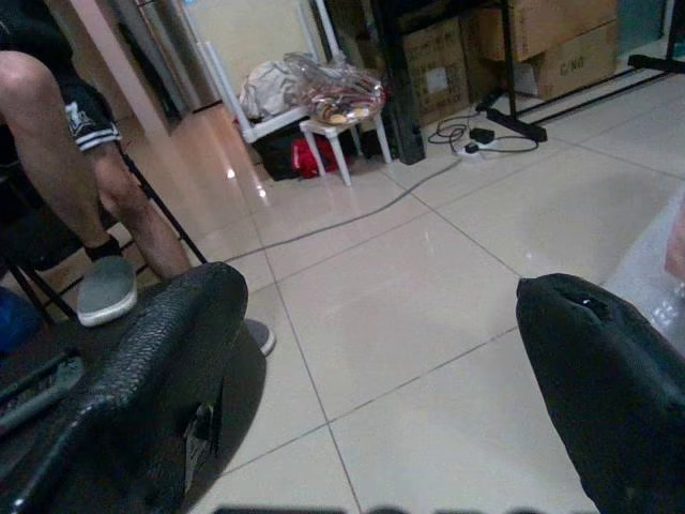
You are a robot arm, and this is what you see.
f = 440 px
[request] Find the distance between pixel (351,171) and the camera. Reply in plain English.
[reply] The range from the camera to pixel (351,171) is 178.7 centimeters.
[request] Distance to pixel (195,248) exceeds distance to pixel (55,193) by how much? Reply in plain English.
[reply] The front-to-back separation from pixel (55,193) back to pixel (195,248) is 60.8 centimeters.
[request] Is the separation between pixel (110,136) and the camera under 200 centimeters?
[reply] yep
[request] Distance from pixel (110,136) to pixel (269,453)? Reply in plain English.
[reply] Taking depth into account, pixel (269,453) and pixel (110,136) are 77.9 centimeters apart.
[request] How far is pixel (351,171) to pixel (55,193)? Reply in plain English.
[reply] The real-world distance between pixel (351,171) and pixel (55,193) is approximately 116.3 centimeters.
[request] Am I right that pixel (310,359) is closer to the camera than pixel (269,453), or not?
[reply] nope
